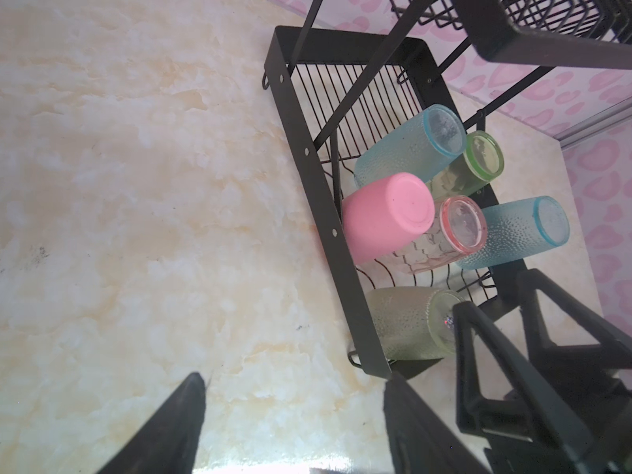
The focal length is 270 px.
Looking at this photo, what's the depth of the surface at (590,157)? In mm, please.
720
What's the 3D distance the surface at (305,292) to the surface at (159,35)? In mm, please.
365
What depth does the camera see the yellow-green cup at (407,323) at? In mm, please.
254
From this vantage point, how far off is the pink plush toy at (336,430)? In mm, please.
not in the image
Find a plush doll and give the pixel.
no plush doll in view
